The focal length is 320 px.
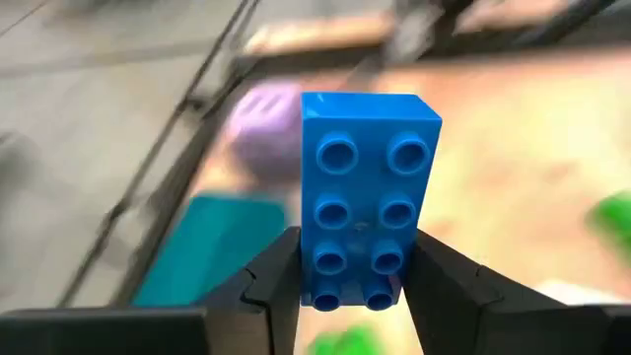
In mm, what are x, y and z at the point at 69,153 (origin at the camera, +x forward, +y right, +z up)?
(2119, -1667, 185)

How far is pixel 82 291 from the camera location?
55.33 inches

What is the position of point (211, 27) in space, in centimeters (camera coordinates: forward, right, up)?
(276.3, -92.8, 134.0)

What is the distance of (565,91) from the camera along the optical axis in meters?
0.40

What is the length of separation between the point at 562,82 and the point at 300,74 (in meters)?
0.38

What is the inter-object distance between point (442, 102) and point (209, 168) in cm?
34.4

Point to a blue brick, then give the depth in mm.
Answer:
(367, 187), 78 mm

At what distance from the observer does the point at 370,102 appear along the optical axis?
0.08 m

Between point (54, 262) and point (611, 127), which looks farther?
point (54, 262)

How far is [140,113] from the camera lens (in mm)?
2199

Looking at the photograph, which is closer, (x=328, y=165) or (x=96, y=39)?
(x=328, y=165)

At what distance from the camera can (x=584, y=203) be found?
31.4 cm

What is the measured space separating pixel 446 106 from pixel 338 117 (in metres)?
0.41

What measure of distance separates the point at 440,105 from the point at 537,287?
25.5 centimetres

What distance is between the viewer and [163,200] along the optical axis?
0.42m

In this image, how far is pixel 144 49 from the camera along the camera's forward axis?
110.77 inches

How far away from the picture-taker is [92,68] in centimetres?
283.6

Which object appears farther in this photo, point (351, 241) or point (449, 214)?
point (449, 214)
